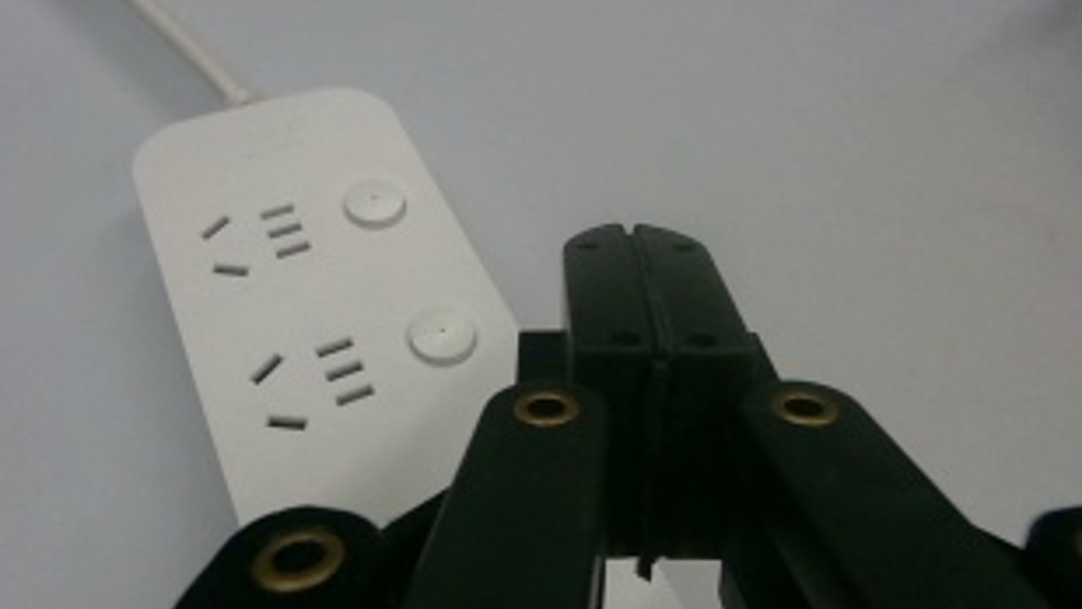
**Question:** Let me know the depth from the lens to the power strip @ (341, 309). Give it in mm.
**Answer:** It's 170 millimeters away.

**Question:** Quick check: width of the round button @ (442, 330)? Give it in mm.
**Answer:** About 14 millimeters across.

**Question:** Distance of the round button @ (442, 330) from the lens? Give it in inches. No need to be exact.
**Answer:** 7 inches.

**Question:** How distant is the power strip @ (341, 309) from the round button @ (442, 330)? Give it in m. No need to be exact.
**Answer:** Around 0.02 meters.

